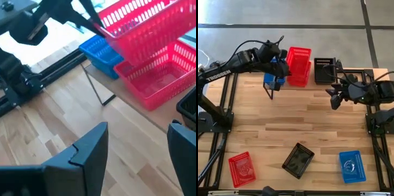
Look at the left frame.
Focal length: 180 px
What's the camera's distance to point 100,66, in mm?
423 mm.

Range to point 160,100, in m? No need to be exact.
0.32 m.

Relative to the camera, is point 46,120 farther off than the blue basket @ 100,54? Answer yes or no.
Yes.

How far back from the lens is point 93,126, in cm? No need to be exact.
52 cm.

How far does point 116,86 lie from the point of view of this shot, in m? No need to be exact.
0.40 m.

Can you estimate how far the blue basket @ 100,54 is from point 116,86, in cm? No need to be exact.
10 cm.

